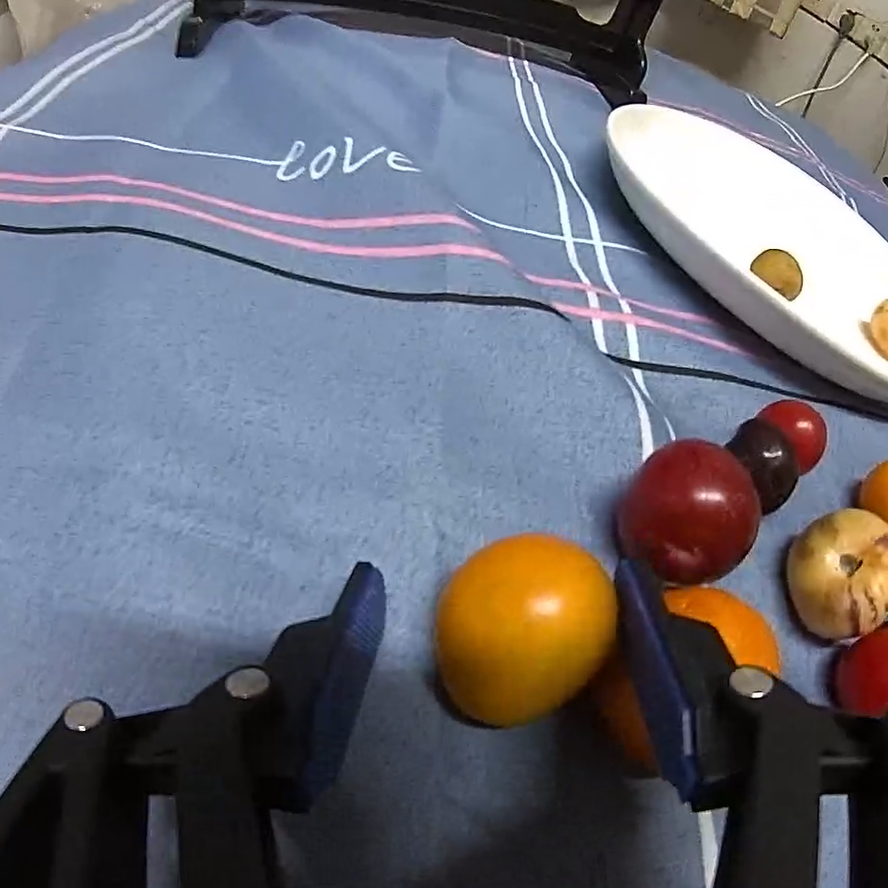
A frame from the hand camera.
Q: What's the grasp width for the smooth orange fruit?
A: 3.6 cm
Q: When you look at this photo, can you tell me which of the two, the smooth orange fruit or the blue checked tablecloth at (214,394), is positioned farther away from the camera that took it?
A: The blue checked tablecloth
